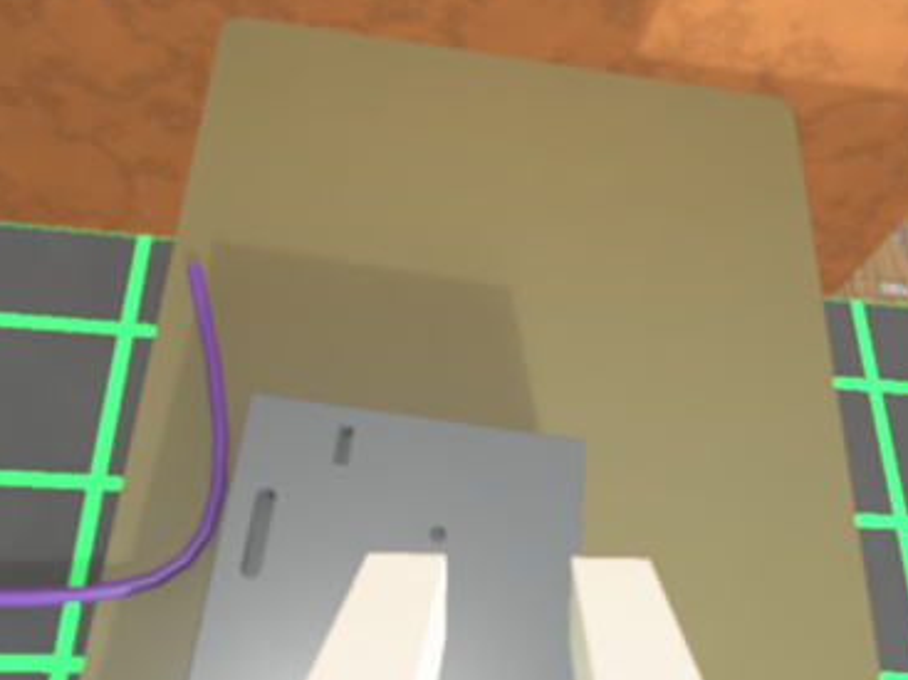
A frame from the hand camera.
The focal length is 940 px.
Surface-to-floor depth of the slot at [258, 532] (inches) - 0.3 inches
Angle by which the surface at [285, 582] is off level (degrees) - 0 degrees
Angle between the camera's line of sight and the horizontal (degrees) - 60 degrees
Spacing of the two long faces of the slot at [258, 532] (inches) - 0.2 inches
